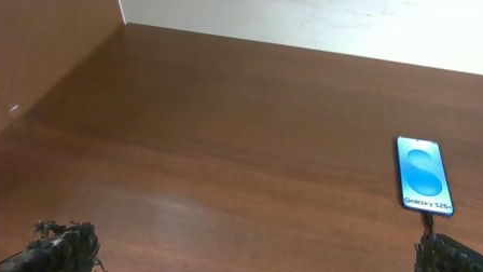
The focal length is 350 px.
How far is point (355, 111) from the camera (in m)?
0.70
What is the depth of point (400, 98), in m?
0.74
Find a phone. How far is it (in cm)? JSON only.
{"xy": [427, 196], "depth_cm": 54.2}
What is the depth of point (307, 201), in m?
0.54
